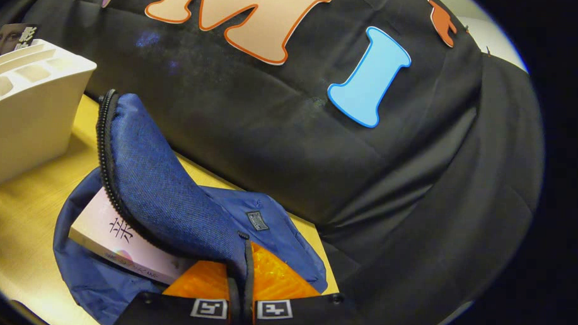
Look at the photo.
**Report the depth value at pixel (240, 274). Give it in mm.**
approx. 93 mm

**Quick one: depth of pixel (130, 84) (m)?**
approx. 0.386 m

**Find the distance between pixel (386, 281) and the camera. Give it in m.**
approx. 0.588 m

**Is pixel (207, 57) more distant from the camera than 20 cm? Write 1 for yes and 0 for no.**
1

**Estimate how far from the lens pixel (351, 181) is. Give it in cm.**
approx. 58.2 cm

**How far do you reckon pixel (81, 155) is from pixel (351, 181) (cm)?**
approx. 67.7 cm

